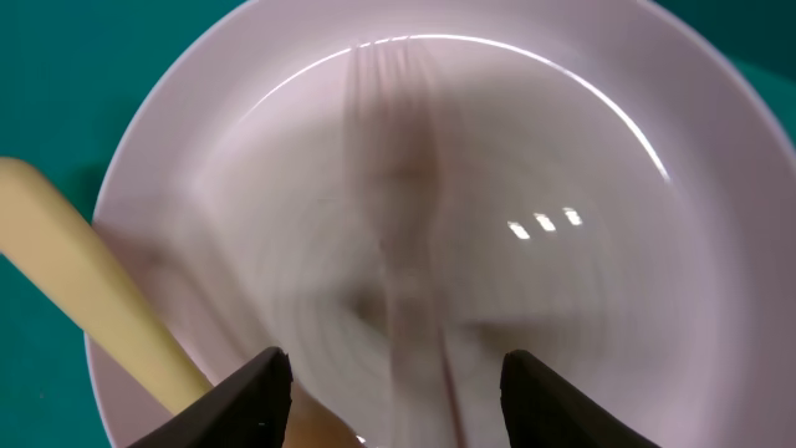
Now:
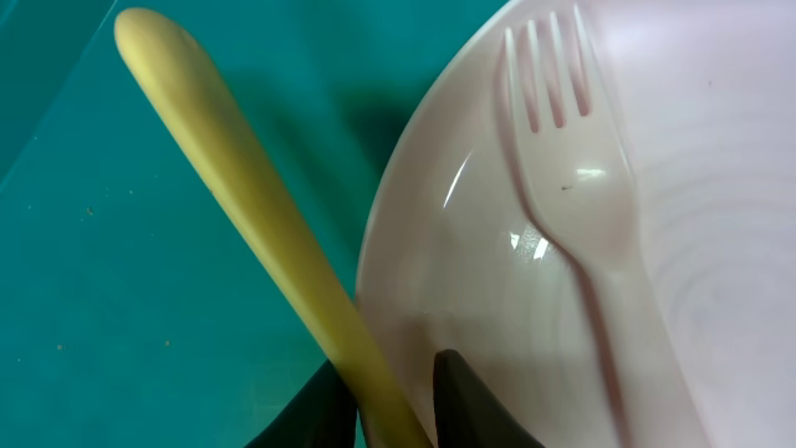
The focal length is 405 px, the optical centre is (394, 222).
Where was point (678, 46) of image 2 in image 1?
[389, 80]
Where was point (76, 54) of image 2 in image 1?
out of view
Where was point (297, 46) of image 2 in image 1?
[110, 130]
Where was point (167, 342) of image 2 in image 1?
[51, 396]
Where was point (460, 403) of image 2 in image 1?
on the gripper
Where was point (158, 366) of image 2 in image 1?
[47, 418]
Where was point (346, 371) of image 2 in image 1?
on the gripper
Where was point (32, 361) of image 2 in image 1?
out of view
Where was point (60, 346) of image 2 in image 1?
out of view
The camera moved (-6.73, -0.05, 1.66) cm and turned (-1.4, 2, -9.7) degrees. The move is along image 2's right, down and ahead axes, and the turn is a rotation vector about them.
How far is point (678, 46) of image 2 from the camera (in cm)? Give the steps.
Same point in image 1: (389, 80)
Lens distortion: small
With the camera's turn undone = (389, 80) rotated by (1.4, -2, 9.7) degrees = (400, 69)
Shift in x = 400 - 678 = -278 px
Pixels from centre = 400 - 394 = 6 px
Depth = (focal length · move right - pixels from centre · move ahead) / shift = (405 · (-6.73) - 6 · 1.66) / (-278) = (-2725.65 - 9.96) / (-278) = -2735.61 / (-278) = 9.8 cm
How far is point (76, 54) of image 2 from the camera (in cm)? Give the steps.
Same point in image 1: out of view, so can't triangulate
Estimated depth ≈ 12.4 cm
